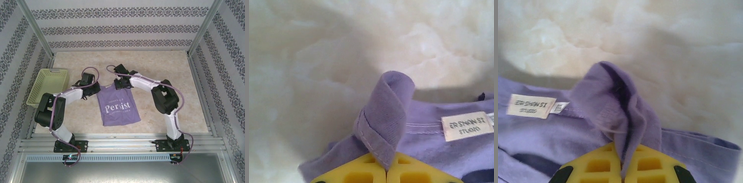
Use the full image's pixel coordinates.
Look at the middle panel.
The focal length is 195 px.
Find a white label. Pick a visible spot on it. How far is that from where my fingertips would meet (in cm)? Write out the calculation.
Where the fingertips would meet: pixel (386, 161), depth ≈ 9.4 cm
White label: pixel (467, 127), depth ≈ 13.5 cm
Ahead = object depth − fingertip depth = 13.5 − 9.4 = 4.1 cm
Right of the fingertips ≈ 5.7 cm
Down from the fingertips ≈ -0.9 cm
Total distance = √(ahead² + right² + down²) = √(4.1² + 5.7² + (-0.9)²) = 7.1 cm
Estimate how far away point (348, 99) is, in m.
0.13
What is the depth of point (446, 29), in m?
0.16
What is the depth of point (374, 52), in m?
0.13
